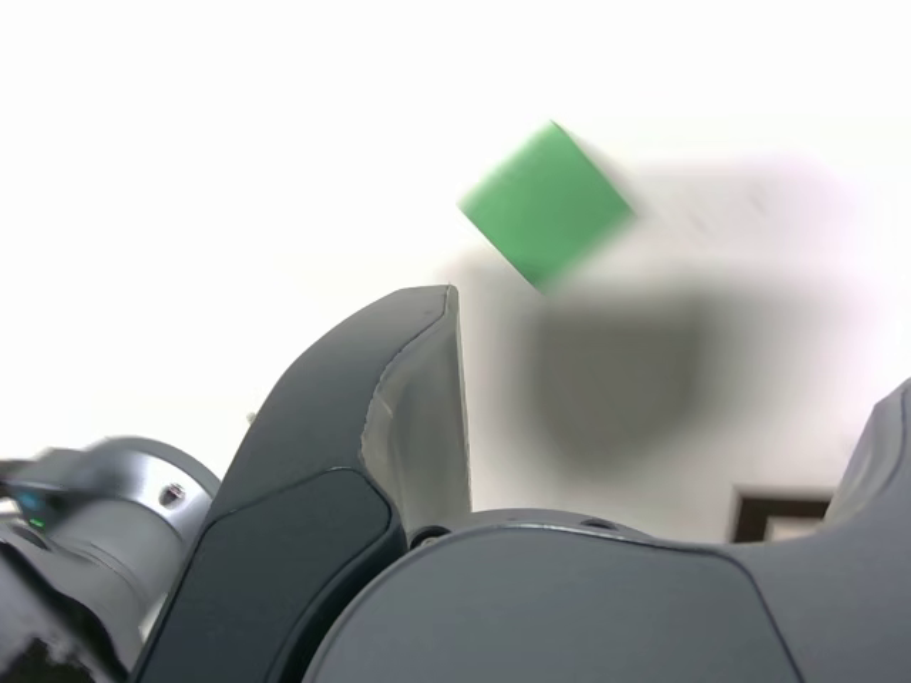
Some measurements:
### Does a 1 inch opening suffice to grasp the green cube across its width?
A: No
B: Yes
A

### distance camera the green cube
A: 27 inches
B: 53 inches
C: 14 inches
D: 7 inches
D

